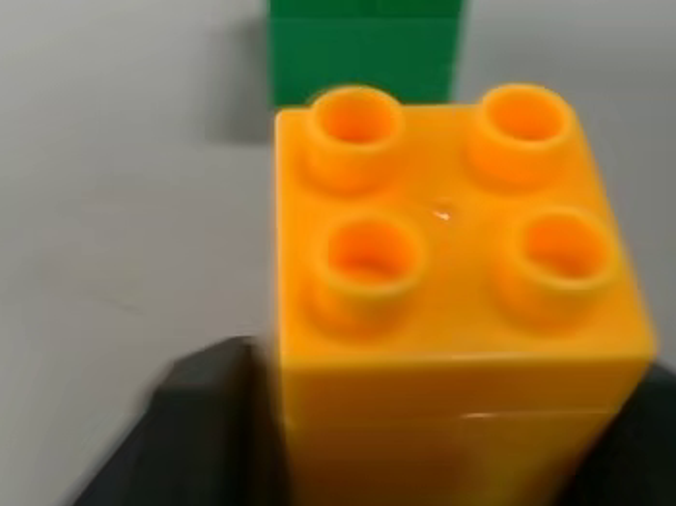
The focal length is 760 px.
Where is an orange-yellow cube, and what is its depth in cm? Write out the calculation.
Position in the image: (454, 302)
Edge pixels: (279, 307), (645, 303)
Span in the image = √((645 - 279)² + (307 - 303)²) = 366 px
Physical span ≈ 3.3 cm
Depth = focal length × physical span / span in the image = 760 × 3.3 / 366 = 6.9 cm
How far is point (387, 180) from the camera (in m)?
0.077
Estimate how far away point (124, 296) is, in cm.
10.2
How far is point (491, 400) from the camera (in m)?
0.071
